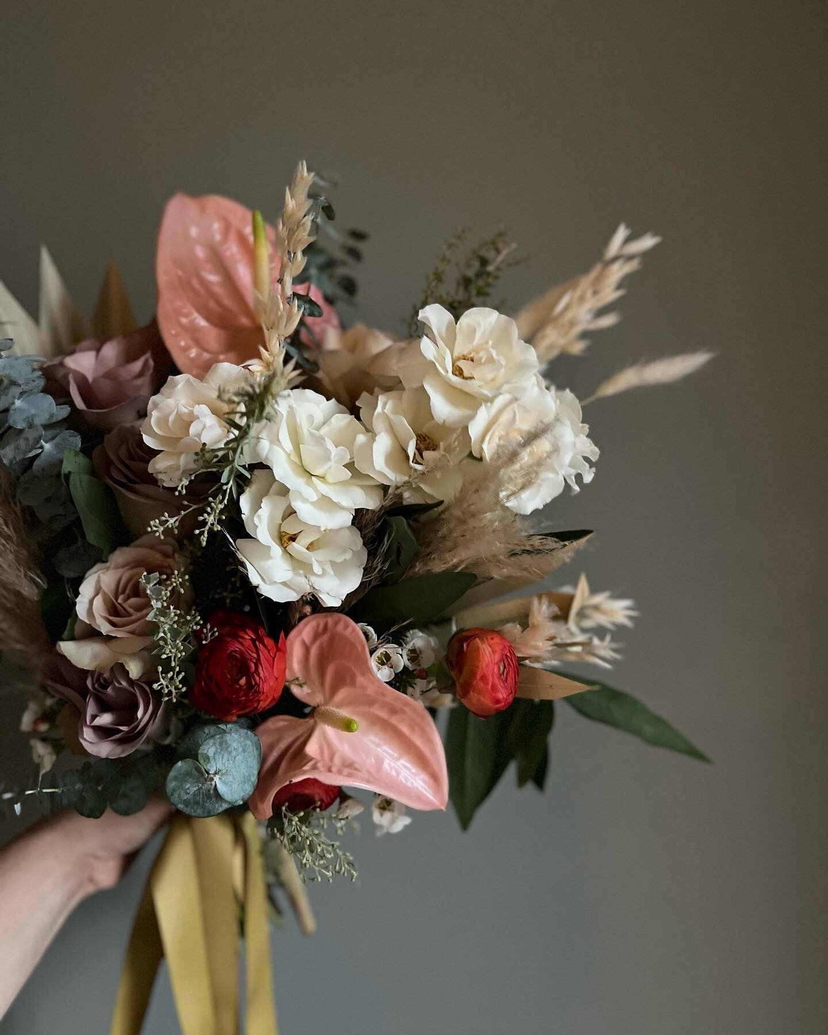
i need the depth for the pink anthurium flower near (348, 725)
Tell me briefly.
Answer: 55.7 cm or so.
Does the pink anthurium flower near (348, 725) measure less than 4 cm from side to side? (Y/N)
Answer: N.
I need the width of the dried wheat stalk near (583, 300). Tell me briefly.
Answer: Close to 3.5 cm.
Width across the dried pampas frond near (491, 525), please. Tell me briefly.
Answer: Maybe 5.9 cm.
